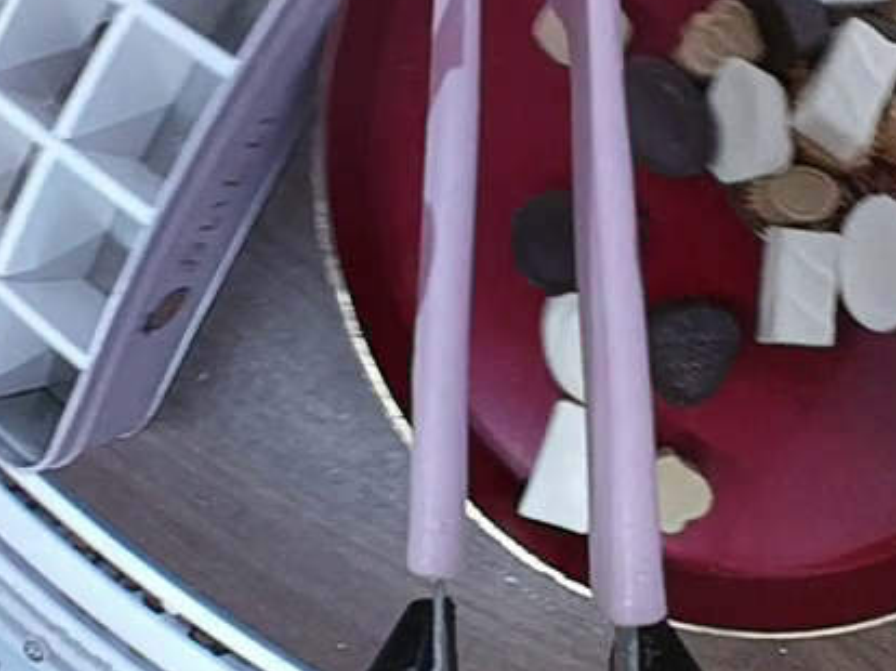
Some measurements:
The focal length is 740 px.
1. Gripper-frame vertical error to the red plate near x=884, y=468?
Down by 7 centimetres
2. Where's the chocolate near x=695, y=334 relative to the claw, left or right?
Right
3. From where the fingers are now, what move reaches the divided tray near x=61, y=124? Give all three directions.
Left by 13 centimetres; up by 5 centimetres; forward by 11 centimetres
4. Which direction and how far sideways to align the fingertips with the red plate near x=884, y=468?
Right by 12 centimetres
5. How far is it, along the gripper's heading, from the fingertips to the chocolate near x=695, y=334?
Roughly 11 centimetres
